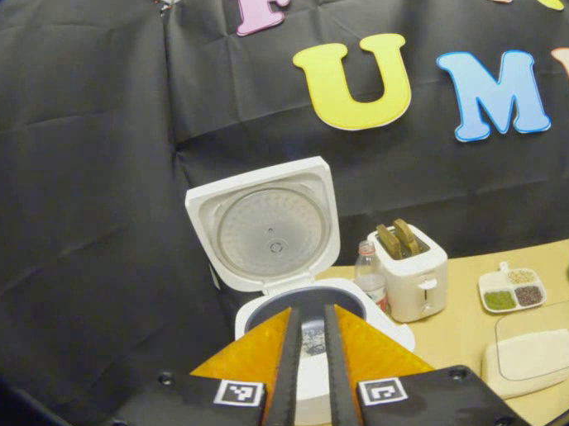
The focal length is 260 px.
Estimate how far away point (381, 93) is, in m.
0.735
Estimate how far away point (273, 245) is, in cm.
48.4
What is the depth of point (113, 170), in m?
0.657
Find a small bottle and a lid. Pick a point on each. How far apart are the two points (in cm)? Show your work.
Small bottle: pixel (369, 279), depth ≈ 50.1 cm
Lid: pixel (262, 213), depth ≈ 45.5 cm
Difference across the image ≈ 25.8 cm
Depth difference = 50.1 - 45.5 = 4.6 cm
Distance = √(difference across the image² + depth difference²) = √(25.8² + 4.6²) = 26.2 cm
